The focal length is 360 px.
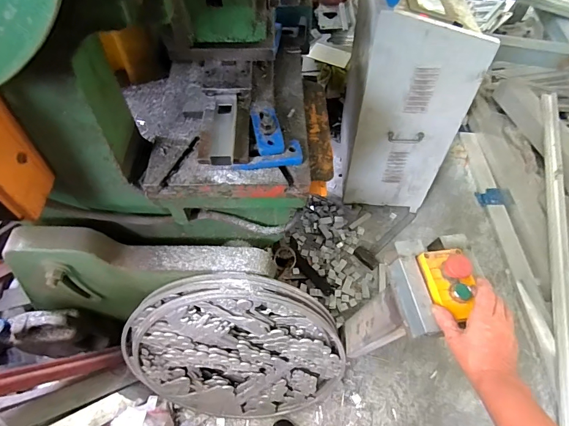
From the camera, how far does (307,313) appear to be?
963 mm

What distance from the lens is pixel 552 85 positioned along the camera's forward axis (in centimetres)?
181.6

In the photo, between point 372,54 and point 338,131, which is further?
point 338,131

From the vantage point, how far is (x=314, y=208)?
5.257 feet

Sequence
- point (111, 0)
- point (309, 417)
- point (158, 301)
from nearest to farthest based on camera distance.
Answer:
point (111, 0) → point (158, 301) → point (309, 417)

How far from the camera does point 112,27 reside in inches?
17.79

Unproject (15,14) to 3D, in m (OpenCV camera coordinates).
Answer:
(-0.245, -0.181, 0.310)

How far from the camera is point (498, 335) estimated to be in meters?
0.500

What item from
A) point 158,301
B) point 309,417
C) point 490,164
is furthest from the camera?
point 490,164

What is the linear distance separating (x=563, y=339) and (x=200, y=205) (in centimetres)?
129.4

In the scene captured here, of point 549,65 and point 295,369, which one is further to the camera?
point 549,65

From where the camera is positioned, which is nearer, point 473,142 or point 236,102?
point 236,102

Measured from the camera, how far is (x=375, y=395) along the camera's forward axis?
4.138 feet

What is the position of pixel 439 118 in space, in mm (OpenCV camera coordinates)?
(490, -300, 1163)

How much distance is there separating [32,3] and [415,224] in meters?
1.498

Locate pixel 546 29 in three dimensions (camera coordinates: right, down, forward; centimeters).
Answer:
(135.9, -95.9, 190.9)

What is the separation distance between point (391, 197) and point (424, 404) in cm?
73.6

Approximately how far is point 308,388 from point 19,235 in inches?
34.33

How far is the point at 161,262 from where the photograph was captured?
0.881m

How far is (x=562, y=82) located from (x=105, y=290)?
216.2 cm

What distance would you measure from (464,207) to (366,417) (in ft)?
3.070

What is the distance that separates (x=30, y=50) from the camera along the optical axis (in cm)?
33.9

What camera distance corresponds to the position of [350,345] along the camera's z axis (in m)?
0.981
